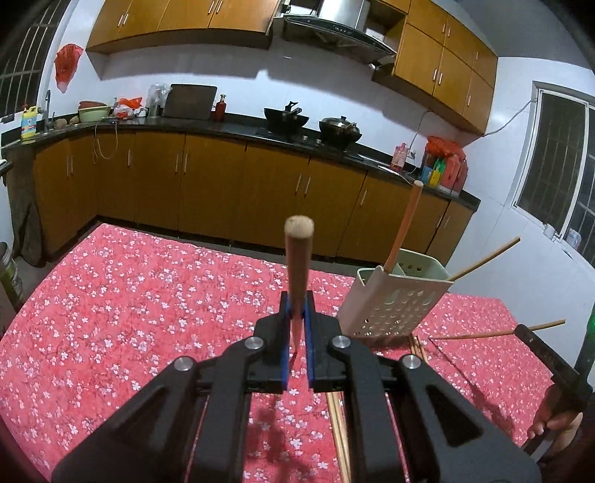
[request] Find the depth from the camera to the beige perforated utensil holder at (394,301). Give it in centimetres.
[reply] Around 25.9cm.
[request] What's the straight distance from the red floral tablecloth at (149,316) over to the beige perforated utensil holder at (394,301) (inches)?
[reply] Roughly 12.6in.
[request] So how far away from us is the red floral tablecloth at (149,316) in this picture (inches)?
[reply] Estimated at 9.8in.
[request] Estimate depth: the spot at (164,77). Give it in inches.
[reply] Maybe 50.9in.
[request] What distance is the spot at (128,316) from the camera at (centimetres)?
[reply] That's 23.3cm.
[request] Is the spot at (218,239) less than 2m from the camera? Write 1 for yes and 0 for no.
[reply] 1
